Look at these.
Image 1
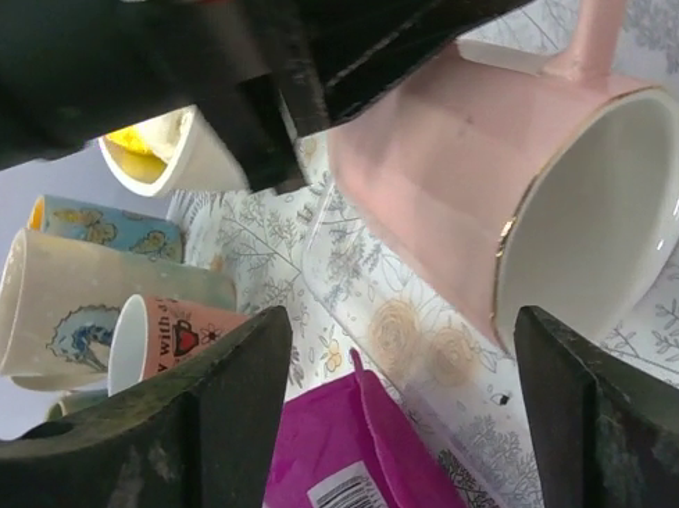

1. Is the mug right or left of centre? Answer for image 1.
Right.
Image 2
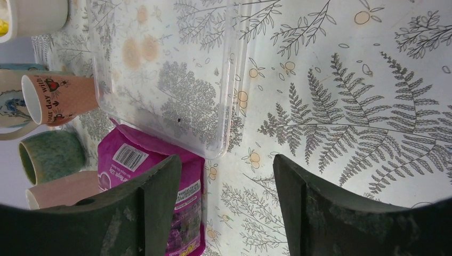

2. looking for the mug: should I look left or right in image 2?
Left.
